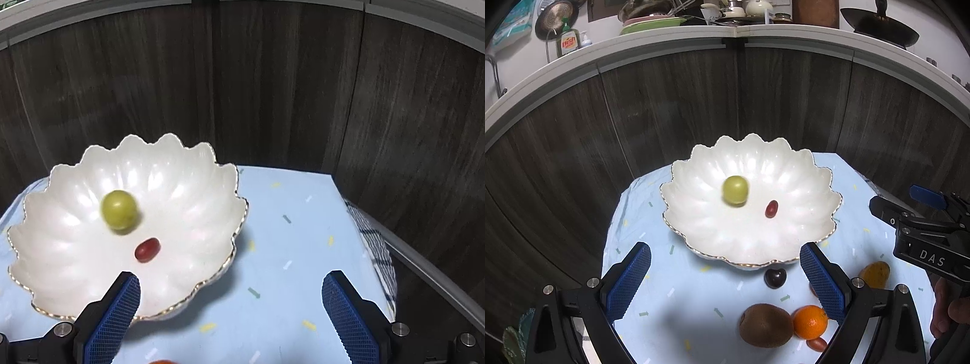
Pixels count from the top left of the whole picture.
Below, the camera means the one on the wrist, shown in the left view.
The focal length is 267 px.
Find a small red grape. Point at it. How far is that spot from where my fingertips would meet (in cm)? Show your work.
Where the fingertips would meet: pixel (232, 274), depth ≈ 12.9 cm
Small red grape: pixel (147, 249), depth ≈ 28.1 cm
Ahead = object depth − fingertip depth = 28.1 − 12.9 = 15.2 cm
Right of the fingertips ≈ -9.3 cm
Down from the fingertips ≈ 1.8 cm
Total distance = √(ahead² + right² + down²) = √(15.2² + (-9.3)² + 1.8²) = 17.9 cm
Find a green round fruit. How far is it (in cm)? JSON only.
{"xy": [117, 209], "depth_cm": 30.6}
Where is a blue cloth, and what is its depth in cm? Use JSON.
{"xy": [292, 248], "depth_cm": 30.4}
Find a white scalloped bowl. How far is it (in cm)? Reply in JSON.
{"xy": [62, 214], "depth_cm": 31.2}
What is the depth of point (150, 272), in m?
0.276
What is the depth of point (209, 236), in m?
0.301
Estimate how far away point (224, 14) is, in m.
0.472
